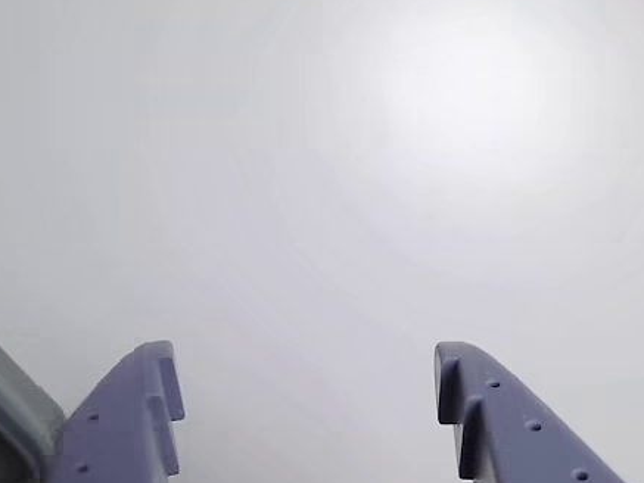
Looking at this photo, what's the depth of the point at column 565, row 9? Answer in a sentence.
The scene depth at the point at column 565, row 9 is 0.29 m.
Report the depth value at the point at column 550, row 330. Answer in a sentence.
Measured from the camera, the point at column 550, row 330 is 0.29 m away.
distance camera the point at column 576, row 46
Answer in a sentence.
The distance between the camera and the point at column 576, row 46 comes out to 0.29 m.
